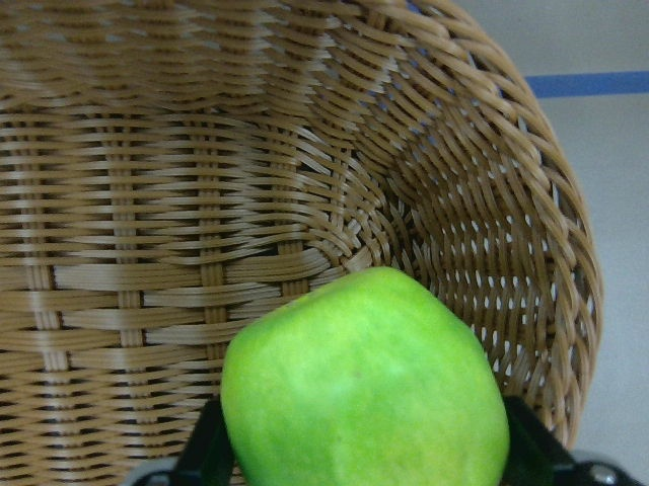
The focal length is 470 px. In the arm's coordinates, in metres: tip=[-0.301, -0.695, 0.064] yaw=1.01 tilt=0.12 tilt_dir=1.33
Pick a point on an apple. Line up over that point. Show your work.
Apple: at (359, 385)
Where the gripper would land: (361, 412)
Gap right in the picture ≈ -0.006 m
Gap up in the picture ≈ 0.023 m
Picture right, in the arm's axes = (cos(yaw), sin(yaw)) = (cos(1.01), sin(1.01)) = (0.532, 0.847)
Picture up, in the arm's axes = (-sin(yaw), cos(yaw)) = (-0.847, 0.532)
Move = gap right × picture right + gap up × picture up = -0.006 × (0.532, 0.847) + 0.023 × (-0.847, 0.532) = (-0.023, 0.007) m
Goal = tip + move = (-0.301, -0.695) + (-0.023, 0.007) = (-0.324, -0.688) m
Length of the move = √((-0.023)² + 0.007²) = 0.024 m
Already lined up (within 0.02 m)? 0.024 ≥ 0.02, so no
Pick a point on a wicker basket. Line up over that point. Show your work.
Wicker basket: at (210, 159)
Where the gripper would land: (361, 412)
Gap right in the picture ≈ -0.052 m
Gap up in the picture ≈ 0.091 m
Picture right, in the arm's axes = (cos(yaw), sin(yaw)) = (cos(1.01), sin(1.01)) = (0.532, 0.847)
Picture up, in the arm's axes = (-sin(yaw), cos(yaw)) = (-0.847, 0.532)
Move = gap right × picture right + gap up × picture up = -0.052 × (0.532, 0.847) + 0.091 × (-0.847, 0.532) = (-0.105, 0.004) m
Goal = tip + move = (-0.301, -0.695) + (-0.105, 0.004) = (-0.406, -0.691) m
Length of the move = √((-0.105)² + 0.004²) = 0.105 m
Already lined up (within 0.02 m)? 0.105 ≥ 0.02, so no
